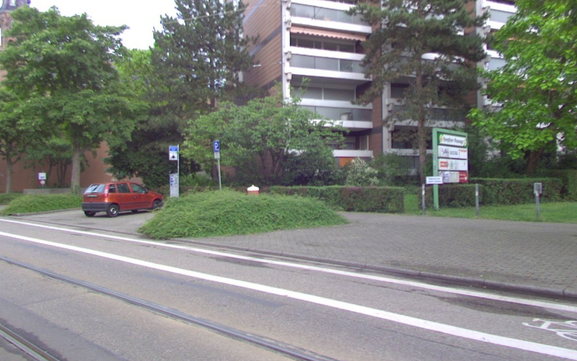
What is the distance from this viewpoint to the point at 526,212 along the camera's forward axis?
1539 centimetres

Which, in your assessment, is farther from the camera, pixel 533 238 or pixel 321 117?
pixel 321 117

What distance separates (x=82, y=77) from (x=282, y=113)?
35.3 ft

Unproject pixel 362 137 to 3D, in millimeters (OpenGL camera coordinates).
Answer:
(4521, 2578, -27446)

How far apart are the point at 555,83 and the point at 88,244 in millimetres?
16035

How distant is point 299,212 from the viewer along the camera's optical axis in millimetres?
13408

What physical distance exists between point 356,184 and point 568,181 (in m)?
8.69

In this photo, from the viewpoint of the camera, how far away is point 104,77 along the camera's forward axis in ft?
79.6

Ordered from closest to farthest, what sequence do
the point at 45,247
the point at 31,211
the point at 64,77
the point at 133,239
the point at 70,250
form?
the point at 70,250, the point at 45,247, the point at 133,239, the point at 31,211, the point at 64,77

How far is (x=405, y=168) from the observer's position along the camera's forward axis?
2289 cm

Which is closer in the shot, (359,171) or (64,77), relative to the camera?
(359,171)

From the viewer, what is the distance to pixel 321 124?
21189 mm

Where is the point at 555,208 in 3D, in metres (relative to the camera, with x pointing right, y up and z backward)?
(9.52, -0.97, -16.12)

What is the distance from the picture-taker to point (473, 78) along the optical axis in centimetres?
2043

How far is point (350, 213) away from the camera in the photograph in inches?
672

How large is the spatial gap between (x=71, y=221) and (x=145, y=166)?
9.71 m

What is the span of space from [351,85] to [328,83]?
1629 millimetres

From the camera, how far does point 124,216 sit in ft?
64.0

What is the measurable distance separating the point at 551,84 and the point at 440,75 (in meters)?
7.15

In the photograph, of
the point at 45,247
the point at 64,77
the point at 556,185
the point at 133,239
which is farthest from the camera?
the point at 64,77

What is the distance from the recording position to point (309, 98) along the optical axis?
27.1m

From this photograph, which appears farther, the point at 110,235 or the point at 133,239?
the point at 110,235

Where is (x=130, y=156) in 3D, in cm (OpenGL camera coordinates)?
(-952, 140, -2703)
